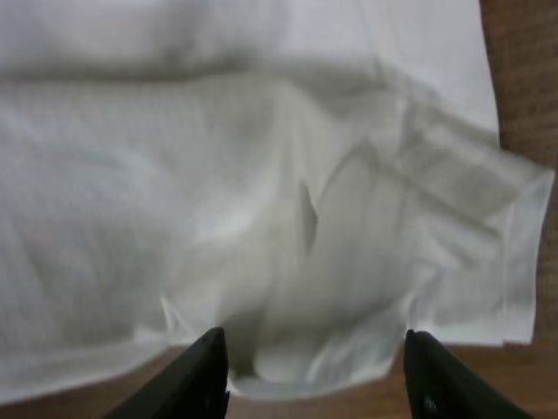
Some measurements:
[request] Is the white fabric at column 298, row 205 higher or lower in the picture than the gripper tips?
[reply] higher
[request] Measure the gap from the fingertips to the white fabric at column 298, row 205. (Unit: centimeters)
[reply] 4.2
